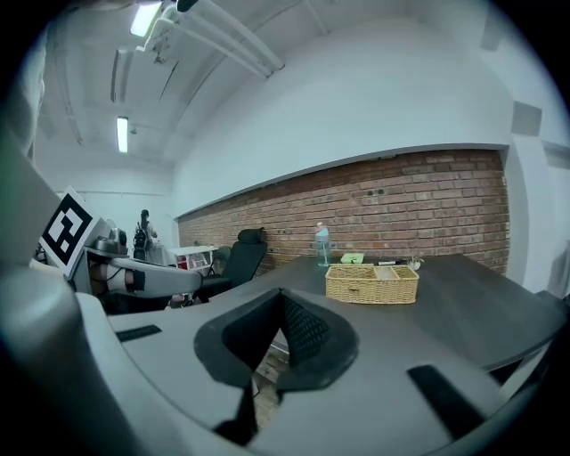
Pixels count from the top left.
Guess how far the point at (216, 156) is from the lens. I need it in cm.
It's roughly 165.2 cm from the lens.

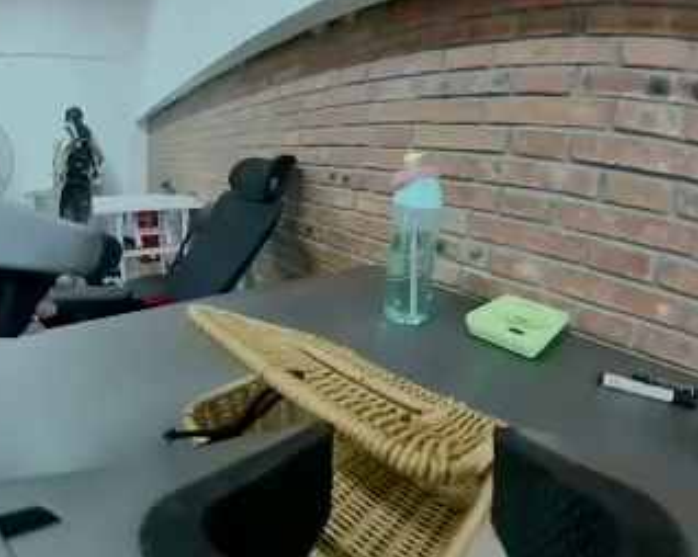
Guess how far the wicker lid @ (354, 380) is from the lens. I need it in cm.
It's roughly 18.9 cm from the lens.

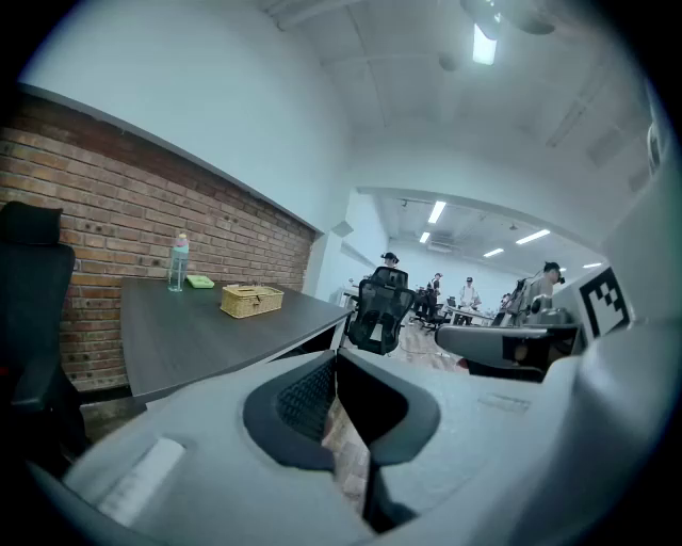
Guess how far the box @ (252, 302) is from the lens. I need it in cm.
It's roughly 62.5 cm from the lens.

